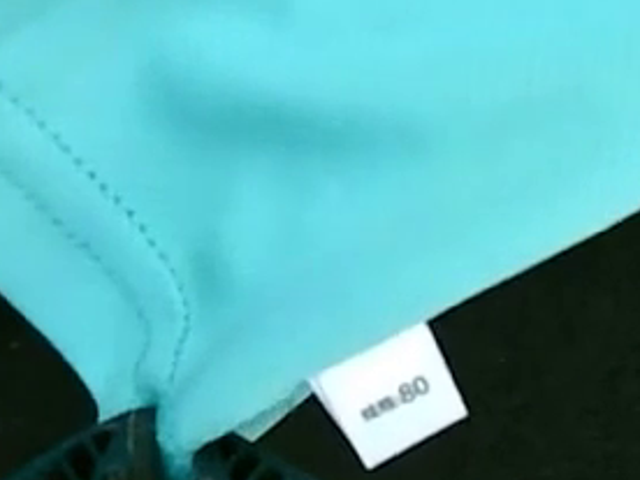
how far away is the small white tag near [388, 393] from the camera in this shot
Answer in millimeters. around 175 millimeters
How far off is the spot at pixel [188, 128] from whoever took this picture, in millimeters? around 140 millimeters
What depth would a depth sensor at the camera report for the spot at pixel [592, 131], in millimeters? around 151 millimeters
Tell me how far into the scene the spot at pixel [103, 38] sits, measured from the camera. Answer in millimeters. around 134 millimeters
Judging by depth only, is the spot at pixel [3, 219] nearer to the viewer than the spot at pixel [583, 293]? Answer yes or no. yes
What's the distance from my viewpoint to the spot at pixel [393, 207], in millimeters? around 150 millimeters
